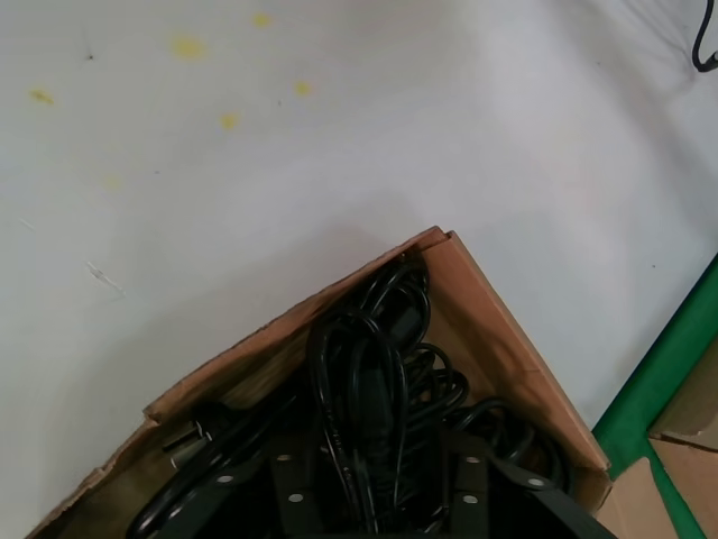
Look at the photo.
Can you estimate how far the spot at pixel x=370, y=168 is from the spot at pixel x=411, y=263, in cm? No need to be exact.
8
Give an estimate of the distance between the spot at pixel x=65, y=318 and the spot at pixel x=456, y=165. Measure in cm. No need to be exact.
28
Tell me the distance from the camera to the spot at pixel x=65, y=318. Measure in cm. No need to be exact.
21
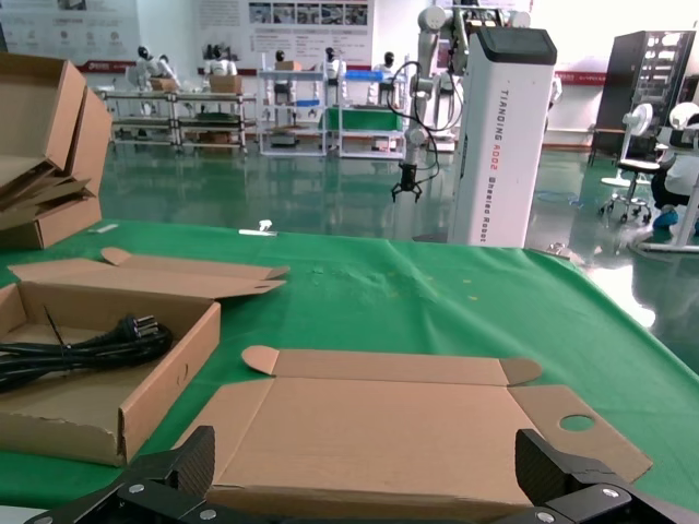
Can you estimate how far the spot at pixel x=38, y=501 is from the spot at pixel x=320, y=71, in cm? No need to be exact.
518
Give an estimate of the distance between the spot at pixel x=664, y=425 and the spot at pixel x=622, y=19. Measure in cm. No need to be exact.
633
Tell me the distance from the camera to the spot at pixel x=664, y=425. Measure in cm. No need to be exact.
38
